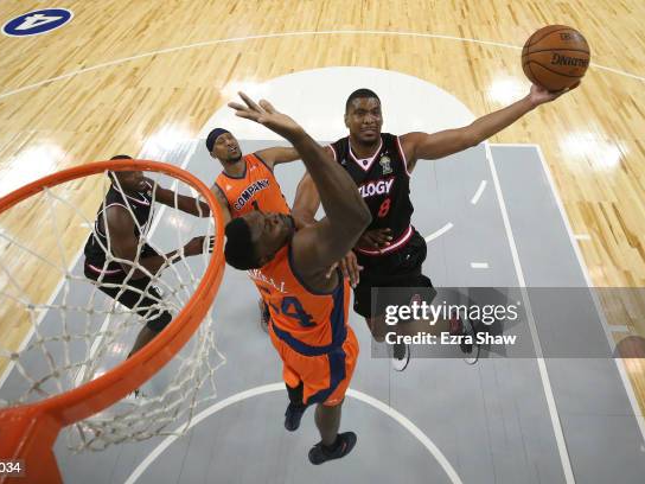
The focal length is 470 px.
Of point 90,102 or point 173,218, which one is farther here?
point 90,102

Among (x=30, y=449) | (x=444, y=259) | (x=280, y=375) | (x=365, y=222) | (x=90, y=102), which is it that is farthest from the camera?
(x=90, y=102)

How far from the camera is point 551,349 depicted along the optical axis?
10.9 ft

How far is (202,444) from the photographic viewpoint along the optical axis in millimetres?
2860

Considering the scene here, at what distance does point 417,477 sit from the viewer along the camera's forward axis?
2.72 m

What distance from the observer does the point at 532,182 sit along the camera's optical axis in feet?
15.2

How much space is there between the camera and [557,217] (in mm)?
4296

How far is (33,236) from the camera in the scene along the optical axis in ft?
14.0

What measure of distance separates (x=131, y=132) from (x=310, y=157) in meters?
4.61

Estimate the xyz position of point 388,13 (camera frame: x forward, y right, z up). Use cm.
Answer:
(767, 106, 370)

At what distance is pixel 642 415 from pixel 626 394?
0.15m

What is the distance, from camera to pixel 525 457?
2816mm

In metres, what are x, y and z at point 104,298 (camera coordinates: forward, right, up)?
(3.70, -1.74, -0.45)

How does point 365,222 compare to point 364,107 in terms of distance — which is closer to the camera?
point 365,222

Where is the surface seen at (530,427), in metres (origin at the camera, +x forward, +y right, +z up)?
(2.94, 1.28, -1.14)

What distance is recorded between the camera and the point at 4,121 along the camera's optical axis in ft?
18.7

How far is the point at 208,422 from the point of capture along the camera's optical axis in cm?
295

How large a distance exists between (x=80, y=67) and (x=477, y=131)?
20.3 feet

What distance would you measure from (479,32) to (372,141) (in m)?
5.47

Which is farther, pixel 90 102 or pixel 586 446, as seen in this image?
pixel 90 102

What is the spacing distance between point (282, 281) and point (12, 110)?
225 inches

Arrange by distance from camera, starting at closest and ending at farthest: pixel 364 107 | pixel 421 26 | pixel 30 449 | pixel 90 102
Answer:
pixel 30 449, pixel 364 107, pixel 90 102, pixel 421 26

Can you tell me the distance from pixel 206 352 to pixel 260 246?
660mm
